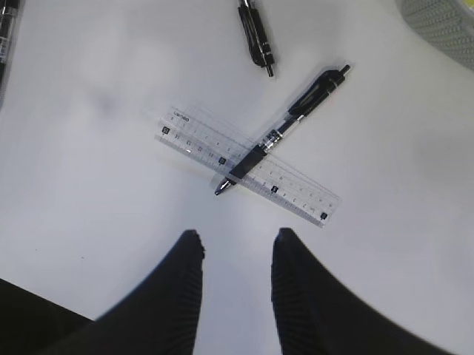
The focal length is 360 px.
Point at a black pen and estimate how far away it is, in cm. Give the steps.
Position in the image: (329, 79)
Edge pixels: (216, 194), (340, 69)
Size in the image = √((340 − 216)² + (194 − 69)²) = 176 px
Physical size ≈ 13.9 cm
Depth = focal length × physical size / size in the image = 360 × 13.9 / 176 = 28.4 cm
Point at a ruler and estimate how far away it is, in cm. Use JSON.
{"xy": [191, 134], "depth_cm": 29.5}
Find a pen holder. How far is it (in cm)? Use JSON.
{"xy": [443, 22], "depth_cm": 22.7}
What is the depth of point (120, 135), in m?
0.298
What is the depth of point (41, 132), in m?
0.298
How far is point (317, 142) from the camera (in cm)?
29.9
